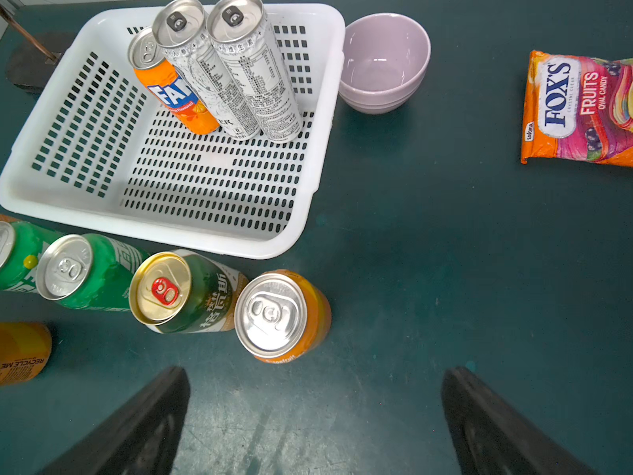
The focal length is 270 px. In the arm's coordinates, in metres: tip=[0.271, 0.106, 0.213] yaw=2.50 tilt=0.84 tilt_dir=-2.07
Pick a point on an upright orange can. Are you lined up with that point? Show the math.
Upright orange can: at (4, 349)
Spot straight below the gripper: (341, 356)
Gap right in the picture ≈ -0.365 m
Gap up in the picture ≈ 0.003 m
Picture right, in the arm's axes = (cos(yaw), sin(yaw)) = (cos(2.50), sin(2.50)) = (-0.801, 0.598)
Picture up, in the arm's axes = (-sin(yaw), cos(yaw)) = (-0.598, -0.801)
Move = gap right · picture right + gap up · picture up = -0.365 · (-0.801, 0.598) + 0.003 · (-0.598, -0.801) = (0.291, -0.221) m
Goal = tip + move = (0.271, 0.106) + (0.291, -0.221) = (0.562, -0.115) m
Length of the move = √(0.291² + (-0.221)²) = 0.365 m
Lined up (within 0.02 m)? 0.365 ≥ 0.02, so no
